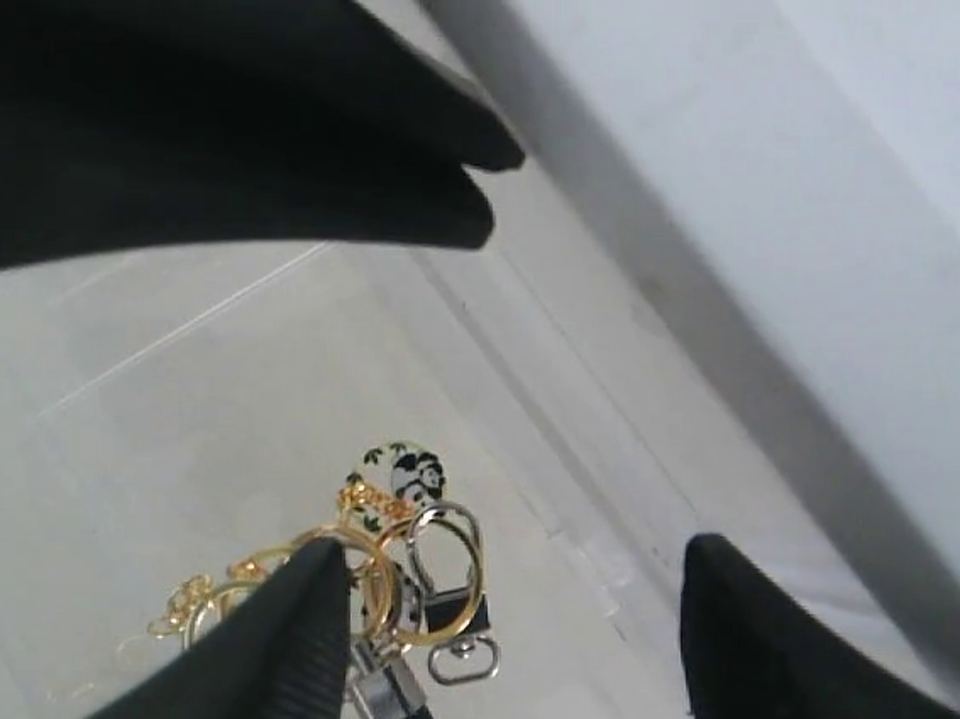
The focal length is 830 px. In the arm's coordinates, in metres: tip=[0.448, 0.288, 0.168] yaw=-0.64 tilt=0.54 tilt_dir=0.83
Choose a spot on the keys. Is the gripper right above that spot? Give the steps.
Keys: at (386, 577)
Where the gripper would land: (495, 564)
Offset right in the image ≈ -0.026 m
Offset up in the image ≈ -0.004 m
Image right, in the arm's axes = (cos(yaw), sin(yaw)) = (cos(-0.64), sin(-0.64)) = (0.802, -0.597)
Image up, in the arm's axes = (-sin(yaw), cos(yaw)) = (0.597, 0.802)
Move = offset right × image right + offset up × image up = -0.026 × (0.802, -0.597) + (-0.004) × (0.597, 0.802) = (-0.023, 0.012) m
Goal = tip + move = (0.448, 0.288) + (-0.023, 0.012) = (0.425, 0.300) m
Length of the move = √((-0.023)² + 0.012²) = 0.026 m
Lined up (within 0.02 m)? 0.026 ≥ 0.02, so no
